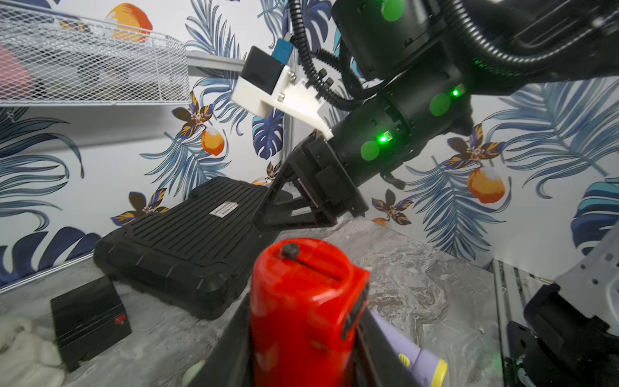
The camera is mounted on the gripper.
Prompt: The surface at (438, 58) — depth, in mm? Just the number.
Response: 158

Prompt: Please verify whether the lens is less than 180 mm from the plug at (310, 264).
Response: Yes.

Prompt: Need depth of the red flashlight at (301, 301) from the camera. Measure in mm. Just the number.
Response: 60

Prompt: If I'm looking through this camera, how far away is the surface at (417, 271), in mm? Just the number.
Response: 512

